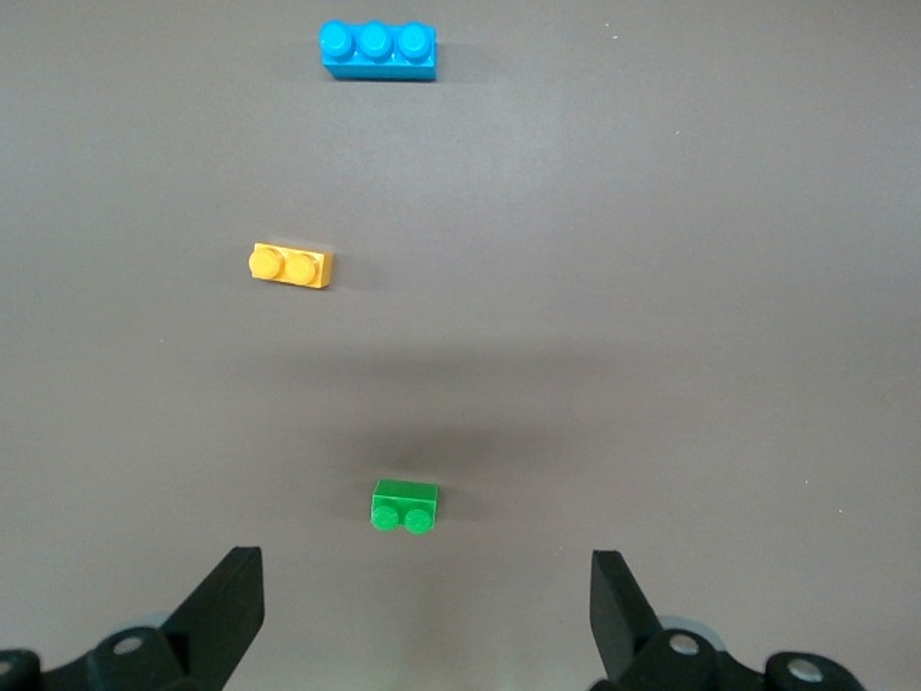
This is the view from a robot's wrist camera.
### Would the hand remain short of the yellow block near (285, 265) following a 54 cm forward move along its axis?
No

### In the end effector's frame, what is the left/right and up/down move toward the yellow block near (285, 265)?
150 mm to the left; 109 mm up

